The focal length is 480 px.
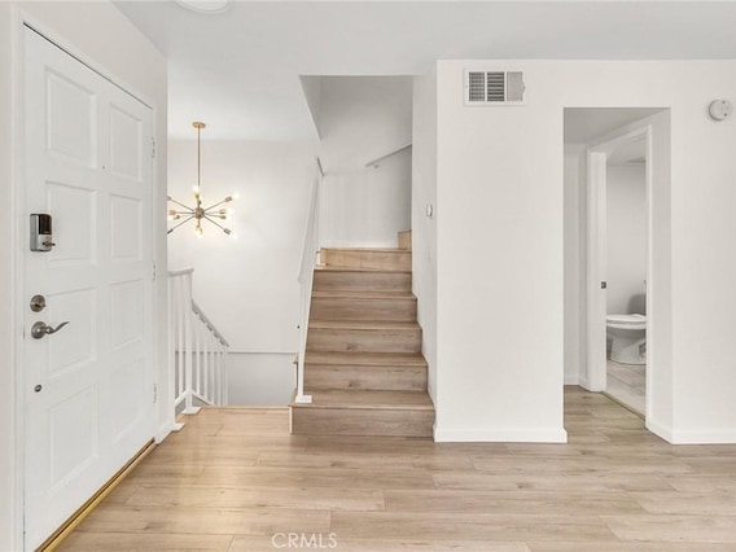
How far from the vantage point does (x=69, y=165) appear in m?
1.93

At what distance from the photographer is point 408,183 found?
17.4 feet

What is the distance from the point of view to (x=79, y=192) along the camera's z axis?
201 cm

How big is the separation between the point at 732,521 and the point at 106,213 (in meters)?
3.18

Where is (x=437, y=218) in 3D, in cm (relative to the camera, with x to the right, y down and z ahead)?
(44, -36, 303)

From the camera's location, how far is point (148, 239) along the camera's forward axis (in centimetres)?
266

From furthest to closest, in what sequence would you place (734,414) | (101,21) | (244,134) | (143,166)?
(244,134) > (734,414) > (143,166) > (101,21)

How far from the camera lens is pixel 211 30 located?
256cm

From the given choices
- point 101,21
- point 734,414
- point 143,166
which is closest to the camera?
point 101,21

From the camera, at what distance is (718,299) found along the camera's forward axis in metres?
3.05

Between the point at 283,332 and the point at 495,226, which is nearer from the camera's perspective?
the point at 495,226

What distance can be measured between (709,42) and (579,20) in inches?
34.8

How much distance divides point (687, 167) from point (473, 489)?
2349mm

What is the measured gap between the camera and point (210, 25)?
8.20ft

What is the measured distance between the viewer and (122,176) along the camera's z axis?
7.81 feet

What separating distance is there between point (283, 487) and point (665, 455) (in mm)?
2233

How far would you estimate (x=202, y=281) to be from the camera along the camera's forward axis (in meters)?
5.35

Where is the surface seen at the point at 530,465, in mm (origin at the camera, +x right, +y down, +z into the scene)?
(907, 1062, 2697)

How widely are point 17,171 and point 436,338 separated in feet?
7.66

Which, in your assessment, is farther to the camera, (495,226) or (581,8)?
(495,226)

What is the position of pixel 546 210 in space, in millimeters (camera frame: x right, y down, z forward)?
(1110, -408, 3018)

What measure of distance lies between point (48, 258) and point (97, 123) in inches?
27.8

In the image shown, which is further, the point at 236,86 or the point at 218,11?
the point at 236,86
